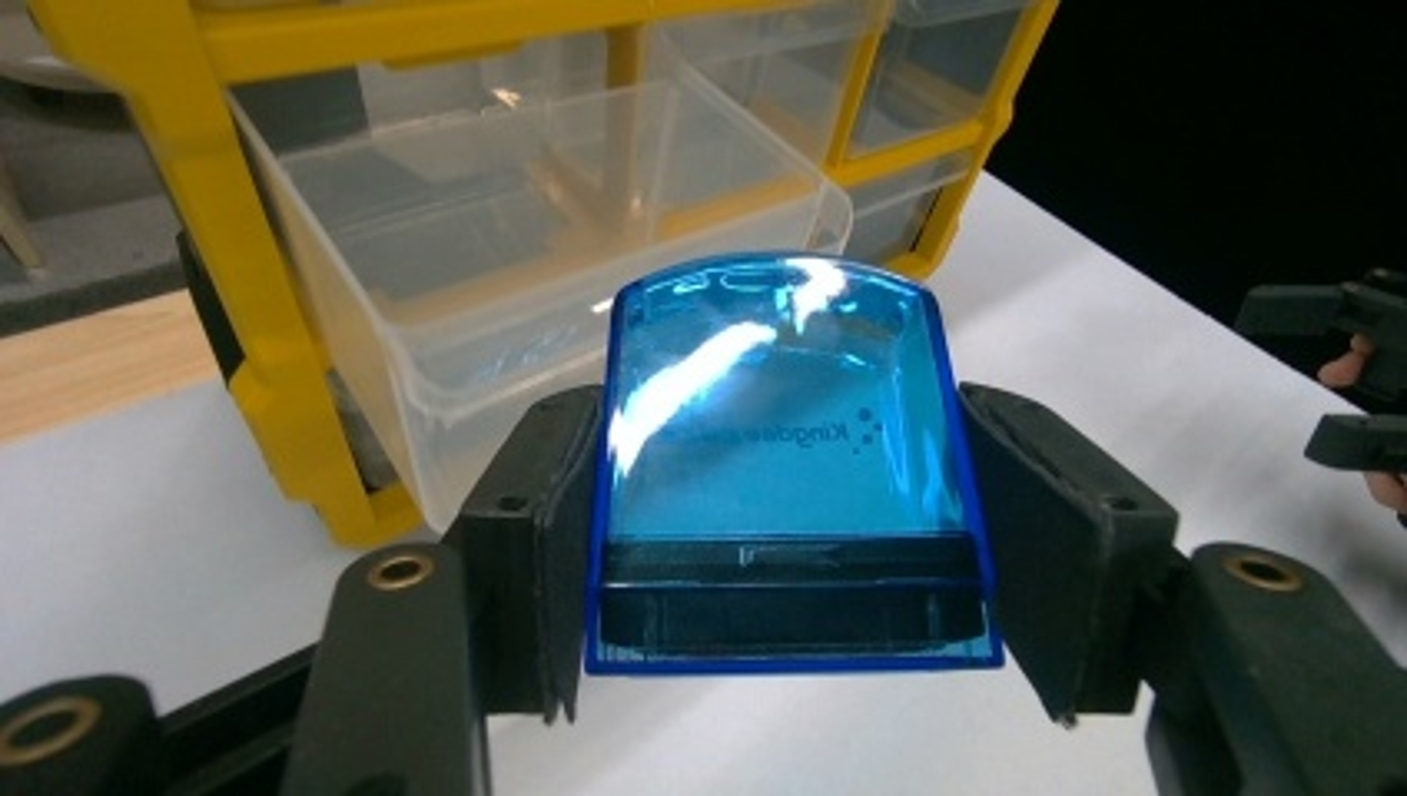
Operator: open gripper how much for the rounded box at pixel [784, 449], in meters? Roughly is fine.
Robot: 0.04 m
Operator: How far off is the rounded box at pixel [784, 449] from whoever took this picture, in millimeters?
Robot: 91 mm
